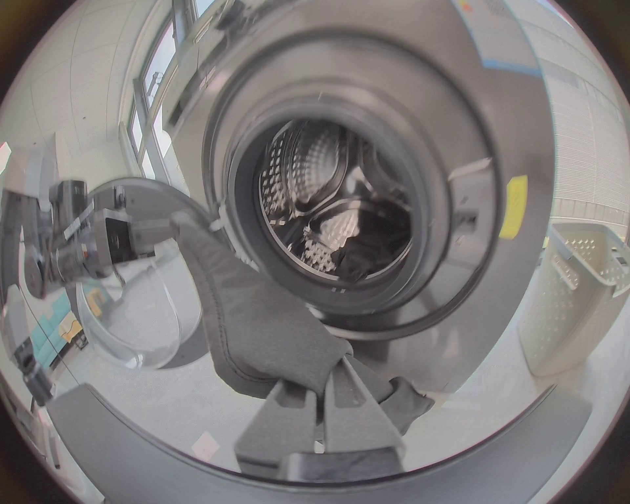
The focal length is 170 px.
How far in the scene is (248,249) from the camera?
1.094ft

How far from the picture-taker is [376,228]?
458mm

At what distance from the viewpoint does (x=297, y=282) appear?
14.17 inches

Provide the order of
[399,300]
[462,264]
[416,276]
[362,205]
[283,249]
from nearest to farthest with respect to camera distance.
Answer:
[462,264]
[416,276]
[399,300]
[283,249]
[362,205]

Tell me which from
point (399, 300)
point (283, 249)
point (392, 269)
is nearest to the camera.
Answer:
point (399, 300)

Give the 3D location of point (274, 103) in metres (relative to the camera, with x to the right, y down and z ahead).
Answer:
(-0.049, -0.173, 0.157)

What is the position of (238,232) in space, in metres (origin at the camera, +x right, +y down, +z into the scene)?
(-0.155, -0.038, 0.320)

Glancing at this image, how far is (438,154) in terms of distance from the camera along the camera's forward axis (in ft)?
0.388

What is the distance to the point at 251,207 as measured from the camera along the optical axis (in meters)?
0.324

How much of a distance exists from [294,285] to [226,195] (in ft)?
0.727

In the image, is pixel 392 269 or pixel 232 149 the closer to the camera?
pixel 232 149

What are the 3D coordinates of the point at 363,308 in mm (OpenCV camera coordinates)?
(77, 92, 261)

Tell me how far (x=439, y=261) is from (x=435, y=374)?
0.288 metres

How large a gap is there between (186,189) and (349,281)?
42.3 centimetres

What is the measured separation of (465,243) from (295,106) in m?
0.229

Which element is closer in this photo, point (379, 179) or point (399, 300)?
point (399, 300)

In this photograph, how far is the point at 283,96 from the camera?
0.486 feet

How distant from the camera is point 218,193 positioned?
29.3 centimetres

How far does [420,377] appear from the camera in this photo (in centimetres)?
28.9

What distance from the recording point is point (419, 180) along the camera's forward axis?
0.449 ft

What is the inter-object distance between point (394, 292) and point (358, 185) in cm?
32.8

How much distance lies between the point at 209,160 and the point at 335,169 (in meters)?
0.320
